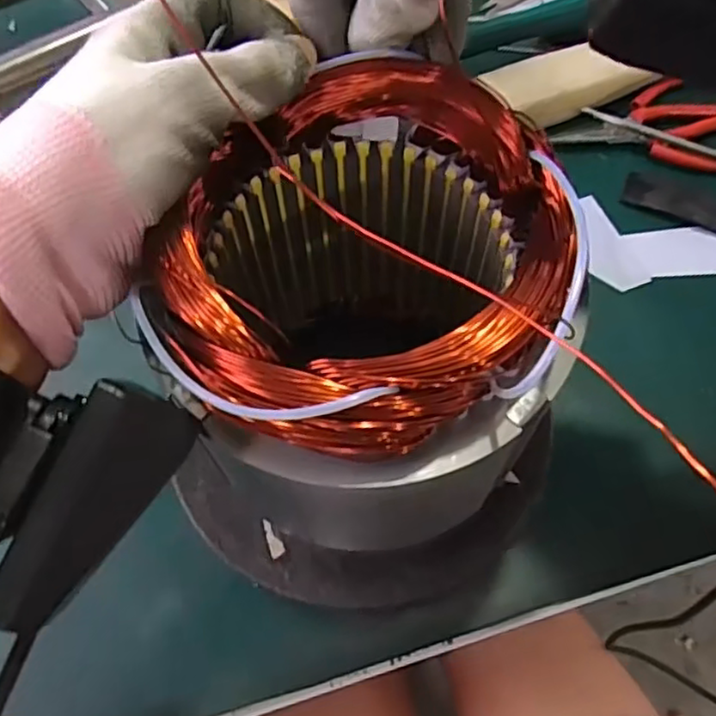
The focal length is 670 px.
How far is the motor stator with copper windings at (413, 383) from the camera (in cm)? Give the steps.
Opposite edges: (361, 53), (361, 608)
True size ≈ 22.2 cm
Size in pixels = 608 - 53 = 555 px
Depth = focal length × true size / size in pixels = 670 × 22.2 / 555 = 26.8 cm
